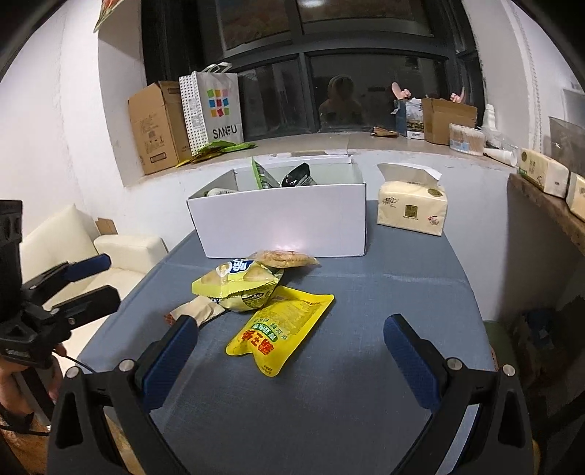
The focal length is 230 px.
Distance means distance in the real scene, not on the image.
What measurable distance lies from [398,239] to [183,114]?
37.25 inches

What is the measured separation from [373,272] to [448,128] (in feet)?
1.983

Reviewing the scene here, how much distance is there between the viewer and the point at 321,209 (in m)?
0.314

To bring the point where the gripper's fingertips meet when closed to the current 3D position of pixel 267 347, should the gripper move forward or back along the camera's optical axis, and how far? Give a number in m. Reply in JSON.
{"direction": "forward", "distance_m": 0.081}

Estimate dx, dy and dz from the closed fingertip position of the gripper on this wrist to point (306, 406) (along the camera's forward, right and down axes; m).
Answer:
(0.045, 0.016, 0.108)

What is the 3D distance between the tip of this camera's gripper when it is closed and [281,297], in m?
0.159

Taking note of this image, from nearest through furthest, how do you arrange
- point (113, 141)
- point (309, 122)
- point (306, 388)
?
point (306, 388)
point (113, 141)
point (309, 122)

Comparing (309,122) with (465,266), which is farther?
(309,122)

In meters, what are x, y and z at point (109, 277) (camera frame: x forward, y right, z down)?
(0.902, -0.945, 0.134)

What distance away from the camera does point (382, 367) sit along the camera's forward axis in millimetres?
193

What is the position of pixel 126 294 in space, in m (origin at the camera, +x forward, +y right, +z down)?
(0.761, -0.688, 0.178)

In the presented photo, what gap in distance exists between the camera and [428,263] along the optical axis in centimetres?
30.5

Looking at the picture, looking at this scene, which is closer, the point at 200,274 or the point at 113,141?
the point at 200,274

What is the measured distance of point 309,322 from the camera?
237mm

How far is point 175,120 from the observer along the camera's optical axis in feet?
2.380

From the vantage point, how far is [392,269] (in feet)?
1.017

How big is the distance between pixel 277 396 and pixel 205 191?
362 millimetres

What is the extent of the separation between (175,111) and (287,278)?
0.868m

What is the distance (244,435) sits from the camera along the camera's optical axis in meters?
0.153

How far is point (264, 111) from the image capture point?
989 millimetres

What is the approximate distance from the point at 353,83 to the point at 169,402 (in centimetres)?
119.9

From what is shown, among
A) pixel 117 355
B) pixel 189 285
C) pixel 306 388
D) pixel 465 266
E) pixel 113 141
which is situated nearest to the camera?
pixel 306 388

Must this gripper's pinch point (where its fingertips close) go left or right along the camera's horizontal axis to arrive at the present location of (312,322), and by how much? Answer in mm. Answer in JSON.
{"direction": "right", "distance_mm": 25}

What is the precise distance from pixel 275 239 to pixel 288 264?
0.256ft

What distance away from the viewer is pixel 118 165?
2.357ft

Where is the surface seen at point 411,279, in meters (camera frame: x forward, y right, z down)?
(0.285, 0.176, 0.039)

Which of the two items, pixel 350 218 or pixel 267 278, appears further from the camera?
pixel 350 218
